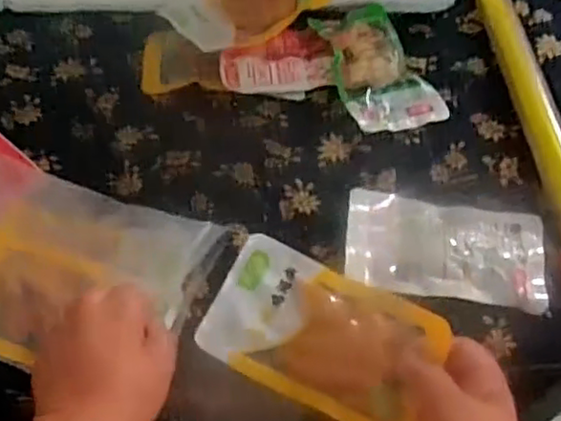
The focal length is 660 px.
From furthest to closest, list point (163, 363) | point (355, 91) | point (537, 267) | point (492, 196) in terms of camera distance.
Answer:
1. point (355, 91)
2. point (492, 196)
3. point (537, 267)
4. point (163, 363)

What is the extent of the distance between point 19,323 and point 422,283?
0.266 metres

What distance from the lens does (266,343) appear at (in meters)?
0.404

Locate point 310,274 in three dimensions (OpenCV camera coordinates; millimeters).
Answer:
(19, 40, 416)

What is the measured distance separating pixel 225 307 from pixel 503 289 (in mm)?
190

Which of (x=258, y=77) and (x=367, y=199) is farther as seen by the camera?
(x=258, y=77)

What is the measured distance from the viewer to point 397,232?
47.2 centimetres

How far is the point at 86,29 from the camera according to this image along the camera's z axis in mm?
609

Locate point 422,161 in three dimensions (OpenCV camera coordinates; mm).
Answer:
(113, -38, 537)

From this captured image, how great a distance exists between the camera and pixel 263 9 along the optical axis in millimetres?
602

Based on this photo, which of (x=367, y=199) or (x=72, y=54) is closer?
(x=367, y=199)

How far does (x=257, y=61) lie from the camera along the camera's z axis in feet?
1.854

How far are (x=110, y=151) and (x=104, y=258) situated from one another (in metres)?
0.112

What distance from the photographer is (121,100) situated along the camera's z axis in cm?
55.4

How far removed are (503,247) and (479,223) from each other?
0.026 m

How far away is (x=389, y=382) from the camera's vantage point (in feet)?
1.225

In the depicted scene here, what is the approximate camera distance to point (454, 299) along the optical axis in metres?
0.452

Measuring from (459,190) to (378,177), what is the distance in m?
0.062

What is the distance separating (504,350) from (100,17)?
1.484ft

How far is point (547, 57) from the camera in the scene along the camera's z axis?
2.045ft

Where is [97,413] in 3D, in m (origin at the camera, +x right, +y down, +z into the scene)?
(-0.094, 0.104, 0.328)

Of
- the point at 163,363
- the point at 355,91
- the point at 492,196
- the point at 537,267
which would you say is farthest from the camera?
the point at 355,91

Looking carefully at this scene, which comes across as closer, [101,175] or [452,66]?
[101,175]
